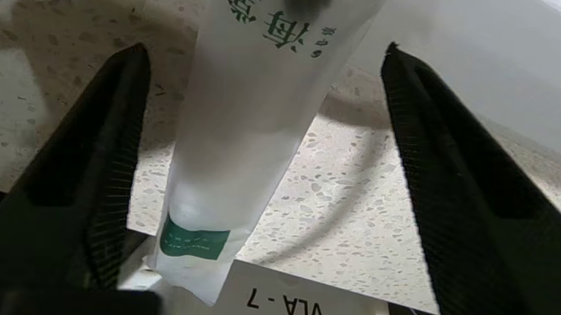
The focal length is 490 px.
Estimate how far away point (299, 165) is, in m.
0.171
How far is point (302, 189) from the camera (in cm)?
18.3
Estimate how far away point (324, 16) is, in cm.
9.8
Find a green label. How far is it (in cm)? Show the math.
Pixel: (198, 244)
Endpoints: (161, 232), (222, 250)
Apparent size = √((222 − 161)² + (250 − 232)²) = 64 px
Physical size ≈ 2.5 cm
Distance from the camera = focal length × physical size ÷ apparent size = 490 × 2.5 ÷ 64 = 19.1 cm
